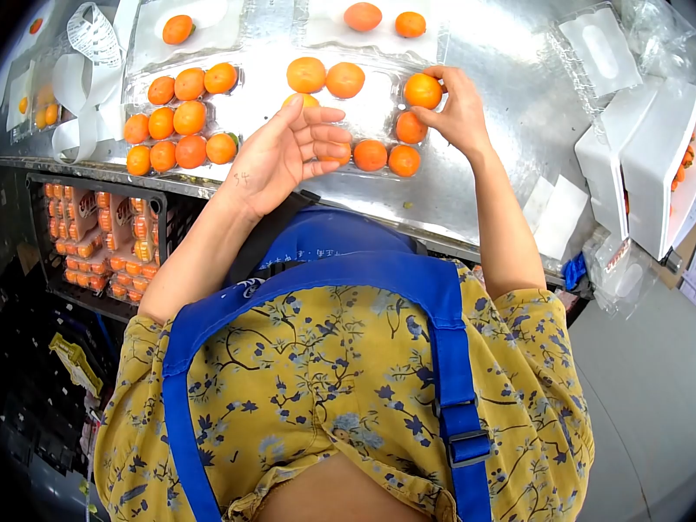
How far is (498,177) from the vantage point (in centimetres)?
27.1

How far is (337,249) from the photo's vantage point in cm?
27.6

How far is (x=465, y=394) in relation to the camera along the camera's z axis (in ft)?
0.465

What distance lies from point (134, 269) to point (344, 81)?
54.7 cm

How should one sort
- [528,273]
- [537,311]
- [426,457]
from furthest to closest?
[528,273]
[537,311]
[426,457]

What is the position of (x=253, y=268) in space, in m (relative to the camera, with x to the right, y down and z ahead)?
(-0.097, 0.008, 0.264)

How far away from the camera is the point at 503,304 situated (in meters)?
0.270

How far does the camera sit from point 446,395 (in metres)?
0.141

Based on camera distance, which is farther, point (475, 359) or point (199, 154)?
point (199, 154)

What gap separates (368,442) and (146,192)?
1.513 feet

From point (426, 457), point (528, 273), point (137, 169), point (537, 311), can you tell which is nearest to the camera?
point (426, 457)

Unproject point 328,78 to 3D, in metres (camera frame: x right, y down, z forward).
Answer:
(-0.029, -0.240, 0.293)

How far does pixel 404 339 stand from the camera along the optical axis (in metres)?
0.169

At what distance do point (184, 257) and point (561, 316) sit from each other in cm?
40.6

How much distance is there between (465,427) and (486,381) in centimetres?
5.2

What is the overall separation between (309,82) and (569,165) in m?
0.561

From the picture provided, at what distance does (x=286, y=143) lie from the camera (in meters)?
0.247

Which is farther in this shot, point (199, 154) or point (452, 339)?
point (199, 154)

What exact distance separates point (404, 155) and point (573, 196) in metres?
0.460

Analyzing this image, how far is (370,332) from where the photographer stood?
176mm

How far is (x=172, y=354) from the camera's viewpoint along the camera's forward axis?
0.138 m

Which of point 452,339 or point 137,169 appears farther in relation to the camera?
point 137,169

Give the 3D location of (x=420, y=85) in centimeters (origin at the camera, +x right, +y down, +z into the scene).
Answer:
(9.2, -23.0, 28.7)
